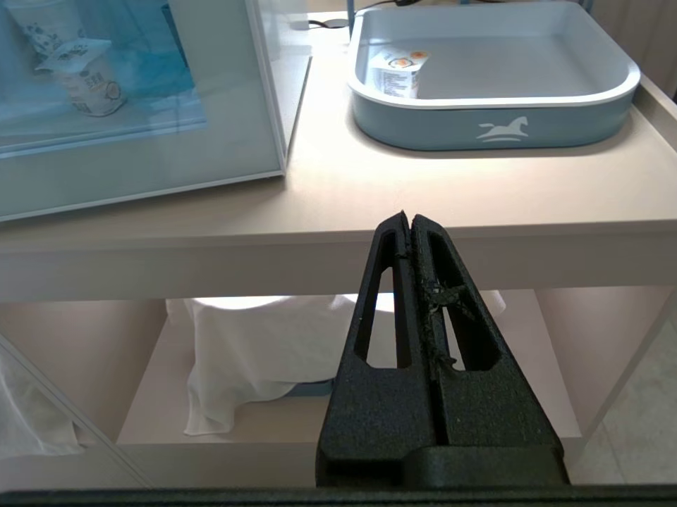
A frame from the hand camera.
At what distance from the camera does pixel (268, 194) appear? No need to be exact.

49 cm

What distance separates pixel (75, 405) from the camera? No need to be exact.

74 cm

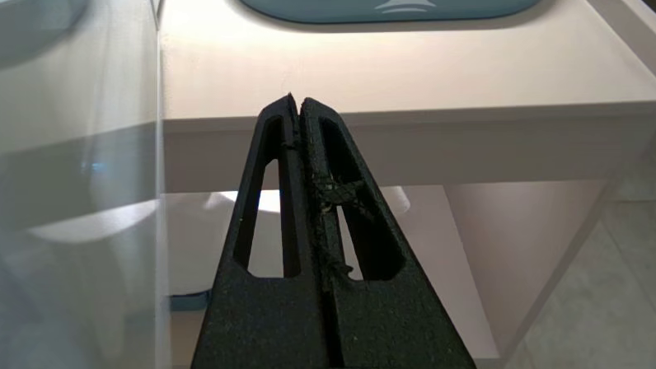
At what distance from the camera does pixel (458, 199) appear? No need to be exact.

96 cm

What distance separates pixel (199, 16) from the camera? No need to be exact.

52 cm

